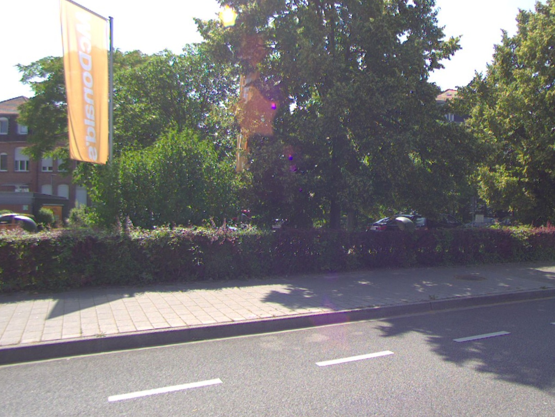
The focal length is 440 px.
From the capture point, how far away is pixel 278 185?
11928 millimetres

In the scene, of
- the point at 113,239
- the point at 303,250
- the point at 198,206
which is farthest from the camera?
the point at 198,206

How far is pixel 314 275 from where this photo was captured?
30.7 feet

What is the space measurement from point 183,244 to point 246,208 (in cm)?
376

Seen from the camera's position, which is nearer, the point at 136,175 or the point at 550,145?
the point at 136,175

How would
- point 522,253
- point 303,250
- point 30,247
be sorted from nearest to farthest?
point 30,247, point 303,250, point 522,253

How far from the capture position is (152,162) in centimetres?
1002

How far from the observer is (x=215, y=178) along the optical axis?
10.8 meters

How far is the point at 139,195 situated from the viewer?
9843mm

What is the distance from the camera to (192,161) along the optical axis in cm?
1052

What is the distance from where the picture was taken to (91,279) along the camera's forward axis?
812cm

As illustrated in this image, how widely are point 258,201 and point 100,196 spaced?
15.0ft

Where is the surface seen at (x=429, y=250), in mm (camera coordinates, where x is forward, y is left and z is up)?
(11212, -3954, -1042)

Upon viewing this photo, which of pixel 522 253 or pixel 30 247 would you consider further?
pixel 522 253

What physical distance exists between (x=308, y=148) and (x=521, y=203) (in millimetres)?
9822

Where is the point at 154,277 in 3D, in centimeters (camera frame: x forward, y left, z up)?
(853, 231, -126)

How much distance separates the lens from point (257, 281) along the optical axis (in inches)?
340

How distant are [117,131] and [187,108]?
12.2ft

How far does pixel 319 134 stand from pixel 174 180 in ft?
12.1

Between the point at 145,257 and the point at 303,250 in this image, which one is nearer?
the point at 145,257

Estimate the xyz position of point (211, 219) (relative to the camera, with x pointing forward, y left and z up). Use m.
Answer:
(10.82, 1.58, -0.26)

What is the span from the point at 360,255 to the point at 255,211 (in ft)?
10.6

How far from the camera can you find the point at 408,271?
998cm
